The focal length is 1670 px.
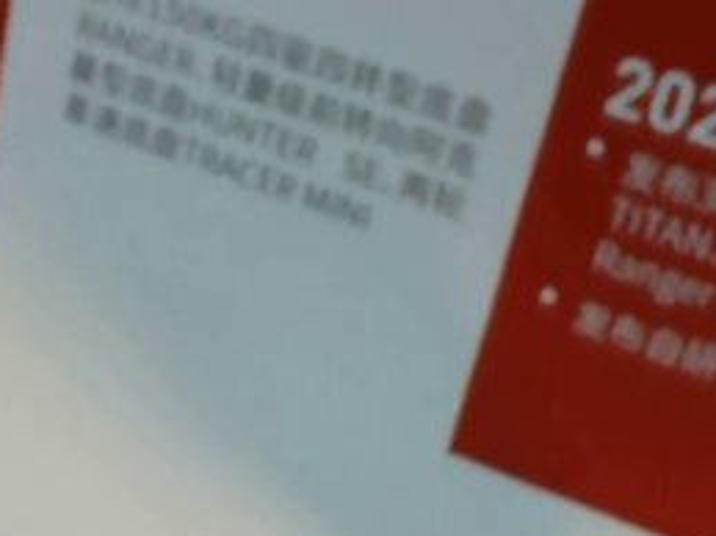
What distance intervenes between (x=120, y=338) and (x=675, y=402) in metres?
0.05

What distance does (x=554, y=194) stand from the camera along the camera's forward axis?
4.83 inches

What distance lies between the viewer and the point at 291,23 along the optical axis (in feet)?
0.42

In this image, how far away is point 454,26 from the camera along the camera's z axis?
0.404 feet

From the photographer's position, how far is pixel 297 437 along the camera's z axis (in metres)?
0.14

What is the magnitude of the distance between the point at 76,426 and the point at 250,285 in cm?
2.2

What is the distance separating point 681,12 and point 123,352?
5.3 cm

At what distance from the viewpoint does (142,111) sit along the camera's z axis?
0.442 ft

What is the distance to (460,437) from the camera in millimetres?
129

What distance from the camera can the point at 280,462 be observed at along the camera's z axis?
5.34 inches

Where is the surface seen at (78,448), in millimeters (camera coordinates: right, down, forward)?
(-24, 16, 144)

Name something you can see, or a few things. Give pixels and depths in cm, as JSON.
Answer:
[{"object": "page", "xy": [269, 371], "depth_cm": 13.5}]

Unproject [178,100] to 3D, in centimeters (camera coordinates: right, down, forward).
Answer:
(-1.4, -1.3, 13.3)

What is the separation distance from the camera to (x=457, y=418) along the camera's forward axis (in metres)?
0.13
